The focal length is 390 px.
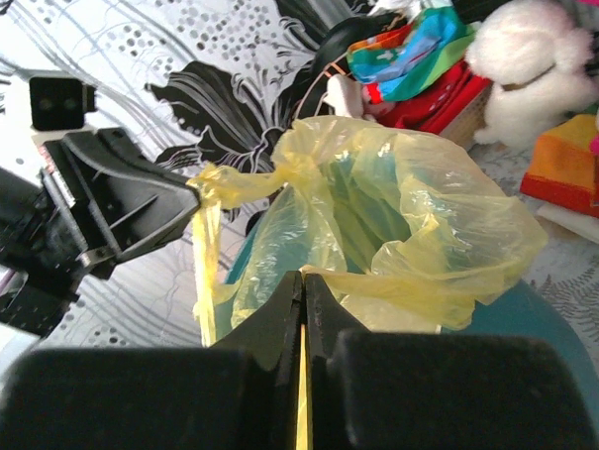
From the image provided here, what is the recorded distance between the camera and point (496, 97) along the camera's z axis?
58.8 cm

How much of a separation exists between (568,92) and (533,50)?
0.283ft

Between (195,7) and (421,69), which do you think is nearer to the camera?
(421,69)

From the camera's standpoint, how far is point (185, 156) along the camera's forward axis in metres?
0.820

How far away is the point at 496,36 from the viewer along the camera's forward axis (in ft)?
1.671

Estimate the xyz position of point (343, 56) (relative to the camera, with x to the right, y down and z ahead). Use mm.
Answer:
(84, -325, 741)

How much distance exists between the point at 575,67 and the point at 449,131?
0.599 ft

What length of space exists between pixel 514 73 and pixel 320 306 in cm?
56.1

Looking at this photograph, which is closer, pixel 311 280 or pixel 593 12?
pixel 311 280

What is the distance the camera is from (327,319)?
93 mm

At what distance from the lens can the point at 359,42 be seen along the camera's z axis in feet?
2.373

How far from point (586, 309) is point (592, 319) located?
13 millimetres

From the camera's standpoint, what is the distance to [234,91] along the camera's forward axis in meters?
0.838

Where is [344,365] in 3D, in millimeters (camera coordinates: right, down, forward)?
(4, 13, 36)

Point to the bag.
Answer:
(409, 204)

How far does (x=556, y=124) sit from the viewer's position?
21.95 inches

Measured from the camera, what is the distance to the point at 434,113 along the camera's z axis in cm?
63.4

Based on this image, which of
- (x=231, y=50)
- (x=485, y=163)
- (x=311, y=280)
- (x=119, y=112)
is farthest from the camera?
(x=231, y=50)
